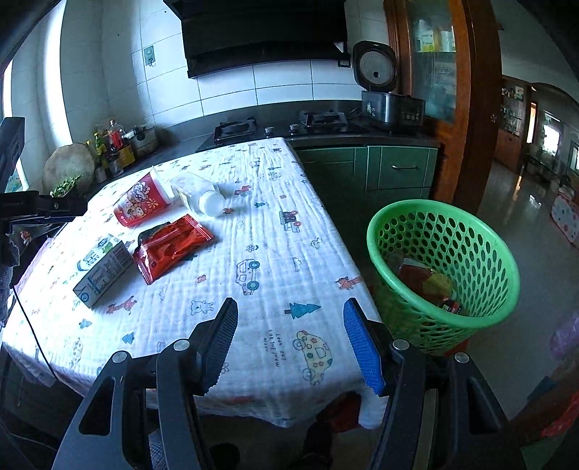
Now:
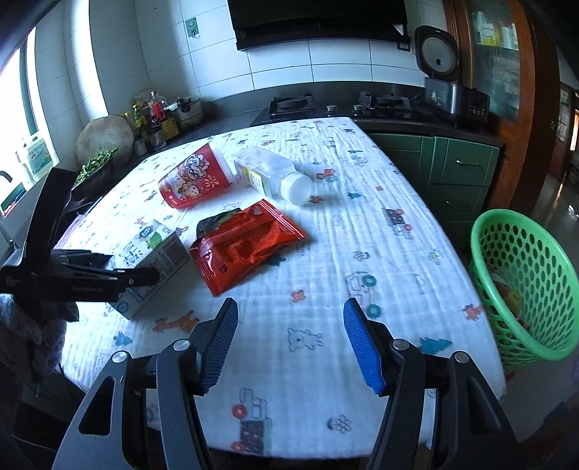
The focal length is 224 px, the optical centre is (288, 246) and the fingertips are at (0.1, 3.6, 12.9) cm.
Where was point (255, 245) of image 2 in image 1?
[177, 247]
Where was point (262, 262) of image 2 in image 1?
[181, 258]
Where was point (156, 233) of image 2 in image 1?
[109, 242]
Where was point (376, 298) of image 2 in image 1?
[257, 276]
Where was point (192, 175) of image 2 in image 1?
[137, 199]
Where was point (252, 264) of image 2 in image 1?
[173, 260]
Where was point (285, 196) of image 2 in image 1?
[203, 210]
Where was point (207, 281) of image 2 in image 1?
[143, 274]
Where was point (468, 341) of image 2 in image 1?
[338, 305]
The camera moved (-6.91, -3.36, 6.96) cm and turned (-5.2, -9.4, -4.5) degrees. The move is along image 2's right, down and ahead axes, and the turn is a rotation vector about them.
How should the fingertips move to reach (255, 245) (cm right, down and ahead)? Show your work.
Same point in image 1: (177, 247)
Lens distortion: too large to triangulate
Depth by eye ≈ 22.7 cm
Right of the camera = (x − centre x) × depth / focal length = (255 − 288) × 22.7 / 224 = -3.3 cm
Down from the camera = (y − centre y) × depth / focal length = (245 − 246) × 22.7 / 224 = -0.1 cm
Offset = (right, down, depth) − fingertips = (-3.3, -0.1, 22.7) − (0.1, 3.6, 12.9) = (-3.4, -3.7, 9.8) cm
Between the fingers? no
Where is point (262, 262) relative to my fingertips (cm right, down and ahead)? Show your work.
Same point in image 1: (181, 258)
Lens distortion: too large to triangulate
Depth by eye ≈ 22.0 cm
Right of the camera = (x − centre x) × depth / focal length = (262 − 288) × 22.0 / 224 = -2.6 cm
Down from the camera = (y − centre y) × depth / focal length = (262 − 246) × 22.0 / 224 = 1.6 cm
Offset = (right, down, depth) − fingertips = (-2.6, 1.6, 22.0) − (0.1, 3.6, 12.9) = (-2.7, -2.0, 9.1) cm
Between the fingers? no
